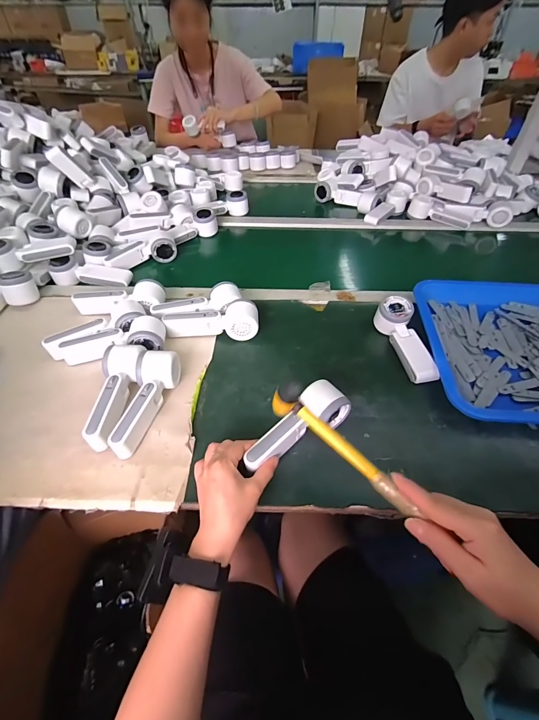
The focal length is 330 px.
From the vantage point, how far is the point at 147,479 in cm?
42.8

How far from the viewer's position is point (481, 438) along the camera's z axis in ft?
1.550

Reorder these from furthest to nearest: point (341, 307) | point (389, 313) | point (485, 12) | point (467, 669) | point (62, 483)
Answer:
1. point (485, 12)
2. point (467, 669)
3. point (341, 307)
4. point (389, 313)
5. point (62, 483)

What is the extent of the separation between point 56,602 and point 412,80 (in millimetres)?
2313

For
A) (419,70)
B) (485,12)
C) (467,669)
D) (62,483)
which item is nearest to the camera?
(62,483)

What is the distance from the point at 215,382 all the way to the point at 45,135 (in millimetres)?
839

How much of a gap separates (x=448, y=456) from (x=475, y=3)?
5.787 feet

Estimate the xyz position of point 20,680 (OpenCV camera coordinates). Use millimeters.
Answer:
(-515, 664, 687)

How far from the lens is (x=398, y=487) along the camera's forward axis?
31.7 centimetres

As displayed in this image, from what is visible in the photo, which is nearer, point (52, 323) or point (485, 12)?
point (52, 323)

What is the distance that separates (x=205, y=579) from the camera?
0.324 metres

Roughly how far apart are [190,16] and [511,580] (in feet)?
5.775

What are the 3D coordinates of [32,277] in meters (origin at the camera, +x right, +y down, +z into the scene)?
(-0.477, -0.165, 0.668)

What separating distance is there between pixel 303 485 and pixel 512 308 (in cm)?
55.4

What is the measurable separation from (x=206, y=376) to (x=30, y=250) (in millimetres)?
484

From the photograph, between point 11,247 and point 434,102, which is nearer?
point 11,247

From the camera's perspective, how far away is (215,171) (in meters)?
1.203

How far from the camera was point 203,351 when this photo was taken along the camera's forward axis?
1.905 feet

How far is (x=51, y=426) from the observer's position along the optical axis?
0.489 metres

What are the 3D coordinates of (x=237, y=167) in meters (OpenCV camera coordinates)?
(-0.116, -0.705, 1.214)

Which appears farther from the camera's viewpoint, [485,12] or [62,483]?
[485,12]

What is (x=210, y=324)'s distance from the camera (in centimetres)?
59.5

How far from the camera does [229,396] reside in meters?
0.521
